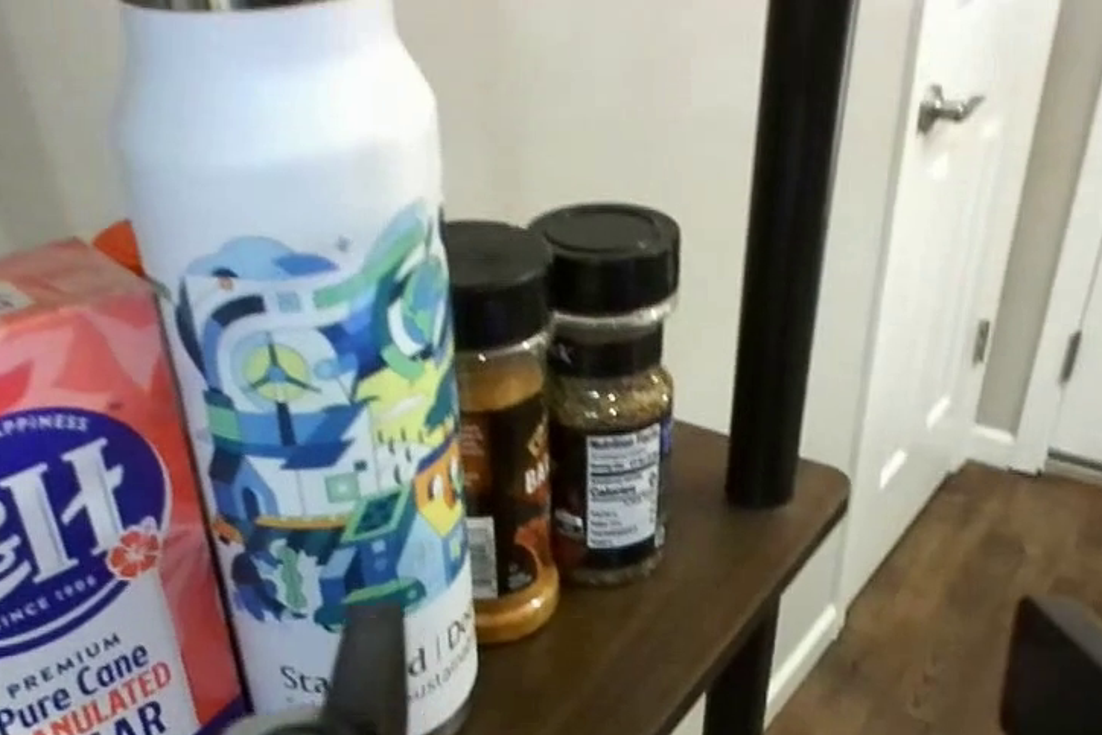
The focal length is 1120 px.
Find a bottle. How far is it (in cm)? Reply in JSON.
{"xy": [277, 104], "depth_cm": 23.5}
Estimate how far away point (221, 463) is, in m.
0.290
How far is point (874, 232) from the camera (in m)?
1.637
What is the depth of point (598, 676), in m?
0.397
